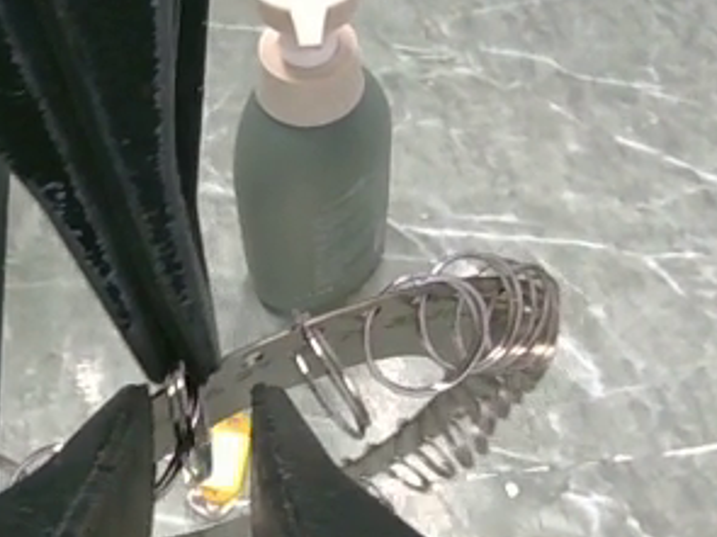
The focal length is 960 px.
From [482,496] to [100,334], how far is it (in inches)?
8.58

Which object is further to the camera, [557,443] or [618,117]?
[618,117]

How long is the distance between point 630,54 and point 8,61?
564 mm

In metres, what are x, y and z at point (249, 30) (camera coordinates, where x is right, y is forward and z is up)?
(-0.074, 0.635, 0.158)

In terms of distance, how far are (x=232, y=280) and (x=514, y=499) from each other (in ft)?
0.620

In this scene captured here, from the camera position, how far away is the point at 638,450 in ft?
1.584

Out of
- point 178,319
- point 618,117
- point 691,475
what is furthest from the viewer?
point 618,117

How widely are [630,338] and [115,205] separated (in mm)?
427

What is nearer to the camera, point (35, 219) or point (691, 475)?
point (691, 475)

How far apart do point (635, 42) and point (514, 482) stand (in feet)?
1.008

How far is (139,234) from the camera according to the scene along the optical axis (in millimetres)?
130

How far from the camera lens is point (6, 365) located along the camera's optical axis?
501mm

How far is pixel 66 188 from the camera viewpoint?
0.123m

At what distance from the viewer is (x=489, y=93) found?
23.90 inches

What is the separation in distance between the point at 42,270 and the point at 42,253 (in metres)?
0.012

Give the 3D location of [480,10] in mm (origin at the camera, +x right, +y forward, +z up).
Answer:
(77, 644, 169)

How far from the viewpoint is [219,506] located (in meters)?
0.459

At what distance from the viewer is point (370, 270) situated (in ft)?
1.729

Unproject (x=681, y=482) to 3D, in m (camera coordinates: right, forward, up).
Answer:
(0.152, 0.475, -0.102)

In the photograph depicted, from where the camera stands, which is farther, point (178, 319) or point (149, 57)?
point (178, 319)

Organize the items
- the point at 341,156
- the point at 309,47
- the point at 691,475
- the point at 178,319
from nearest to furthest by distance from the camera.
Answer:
the point at 178,319 → the point at 309,47 → the point at 341,156 → the point at 691,475

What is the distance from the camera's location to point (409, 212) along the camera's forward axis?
0.558 metres

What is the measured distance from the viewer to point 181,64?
0.503 feet
